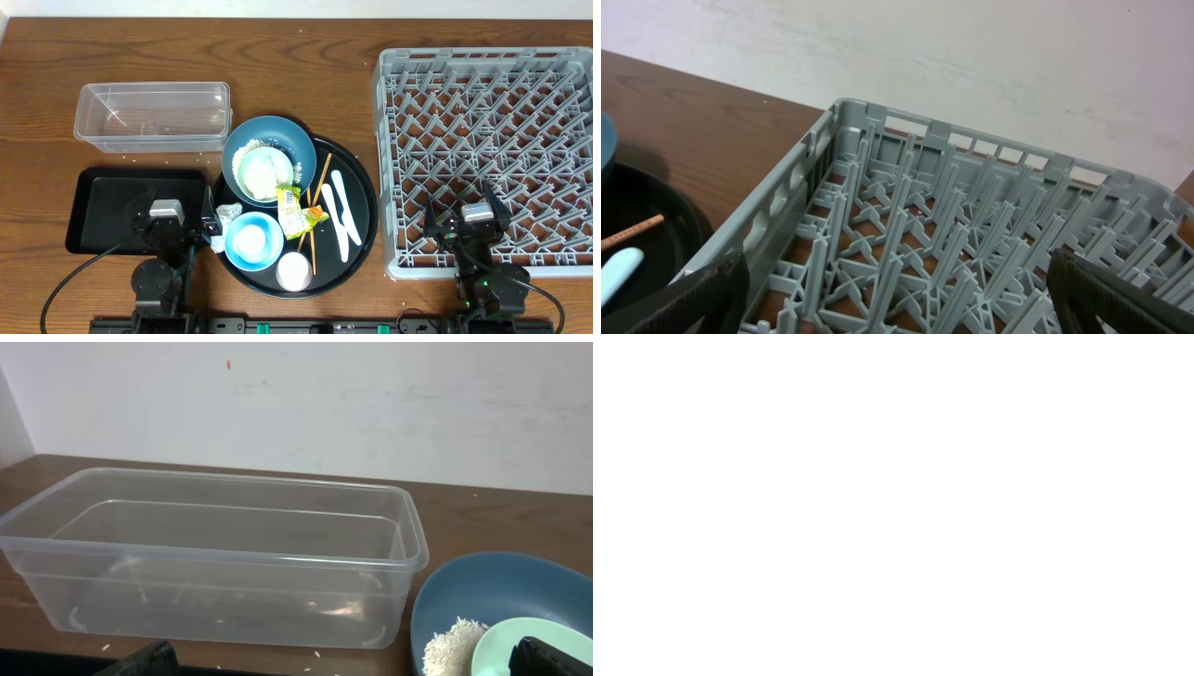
Tell me the sideways offset of the big blue dish seen at (540, 591) relative to the end effector.
Answer:
right 170 millimetres
How far is the big blue dish seen at (540, 591) in front of your fingers, counting only the gripper's forward direction?
Answer:
184 millimetres
